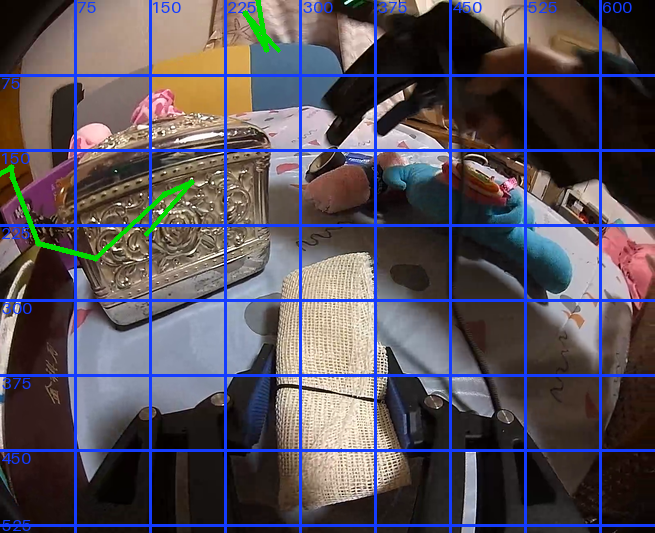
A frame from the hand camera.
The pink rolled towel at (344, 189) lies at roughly 21.9 centimetres from the camera.
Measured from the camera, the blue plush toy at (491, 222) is 17.7 centimetres away.
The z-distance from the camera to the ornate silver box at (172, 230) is 10.4 centimetres.
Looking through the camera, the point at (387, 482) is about 6.5 centimetres away.
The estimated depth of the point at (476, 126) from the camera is 11.6 centimetres.
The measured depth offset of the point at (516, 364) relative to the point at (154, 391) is 2.3 centimetres.
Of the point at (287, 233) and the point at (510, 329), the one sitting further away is the point at (287, 233).
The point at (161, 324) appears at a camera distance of 12.8 centimetres.
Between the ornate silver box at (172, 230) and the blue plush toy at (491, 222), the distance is 23.0 centimetres.
